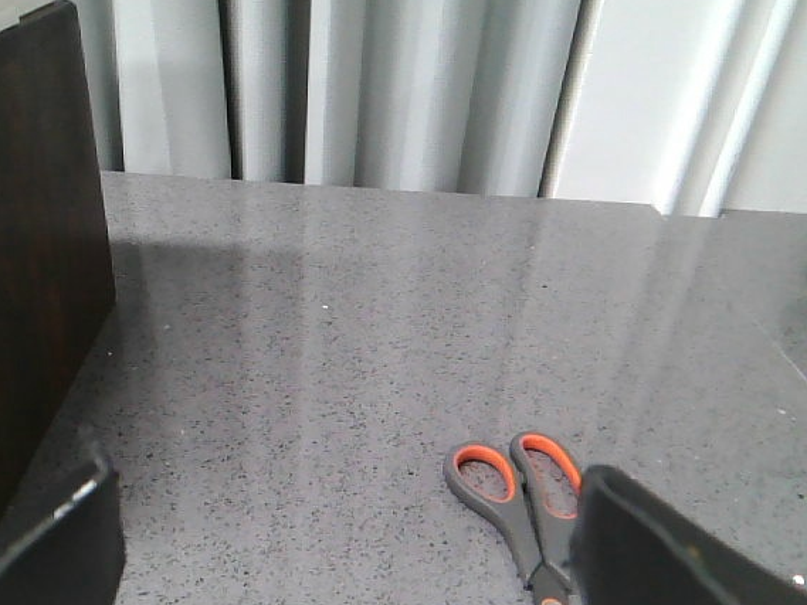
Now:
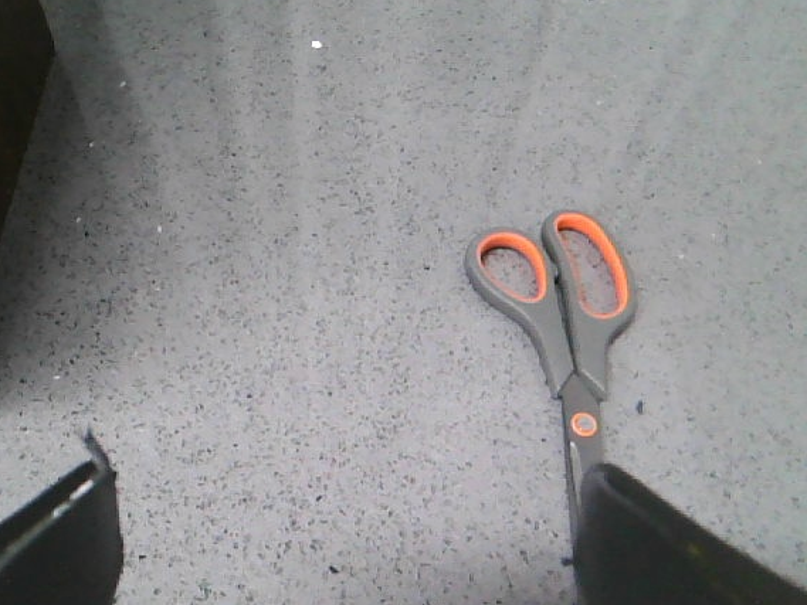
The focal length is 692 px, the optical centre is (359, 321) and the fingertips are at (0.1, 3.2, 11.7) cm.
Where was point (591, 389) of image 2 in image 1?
[559, 580]
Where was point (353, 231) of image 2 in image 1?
[348, 441]
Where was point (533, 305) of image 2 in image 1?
[504, 504]
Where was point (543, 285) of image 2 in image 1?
[512, 489]
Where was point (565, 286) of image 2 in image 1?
[531, 492]
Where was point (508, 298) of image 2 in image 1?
[481, 497]
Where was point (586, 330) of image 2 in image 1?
[551, 528]
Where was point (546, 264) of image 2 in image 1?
[514, 472]
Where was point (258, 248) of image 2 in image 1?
[265, 451]
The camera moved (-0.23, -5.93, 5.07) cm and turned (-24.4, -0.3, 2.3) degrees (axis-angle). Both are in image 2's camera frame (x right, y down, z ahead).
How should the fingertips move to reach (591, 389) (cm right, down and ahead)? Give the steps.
Match in image 1: (559, 580)
Lens distortion: small
Without the rotation = (559, 580) rotated by (24.4, 0.3, -2.3) degrees = (555, 267)
Parallax in y = 267 − 389 = -122 px
Pixels from centre = 267 − 321 = -54 px
Depth = (focal length × move down − pixels from centre × move ahead) / parallax = (692 × (-5.93) − (-54) × 5.07) / (-122) = (-4103.56 − (-273.78)) / (-122) = -3829.78 / (-122) = 31.4 cm
Right of the camera = (x − centre x) × depth / focal length = (591 − 359) × 31.4 / 692 = 10.5 cm
Down from the camera = (y − centre y) × depth / focal length = (389 − 321) × 31.4 / 692 = 3.1 cm
From the fingertips = (right, down, depth) − fingertips = (10.5, 3.1, 31.4) − (0.1, 3.2, 11.7) = (10.4, -0.1, 19.7) cm
Is that point where the fingertips would close? no
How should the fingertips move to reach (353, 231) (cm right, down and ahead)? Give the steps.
Match in image 1: (348, 441)
Lens distortion: small
Without the rotation = (348, 441) rotated by (24.4, 0.3, -2.3) degrees = (350, 142)
Parallax in y = 142 − 231 = -89 px
Pixels from centre = 142 − 321 = -179 px
Depth = (focal length × move down − pixels from centre × move ahead) / parallax = (692 × (-5.93) − (-179) × 5.07) / (-89) = (-4103.56 − (-907.53)) / (-89) = -3196.03 / (-89) = 35.9 cm
Right of the camera = (x − centre x) × depth / focal length = (353 − 359) × 35.9 / 692 = -0.3 cm
Down from the camera = (y − centre y) × depth / focal length = (231 − 321) × 35.9 / 692 = -4.7 cm
From the fingertips = (right, down, depth) − fingertips = (-0.3, -4.7, 35.9) − (0.1, 3.2, 11.7) = (-0.4, -7.9, 24.2) cm
Is that point where the fingertips would close? no
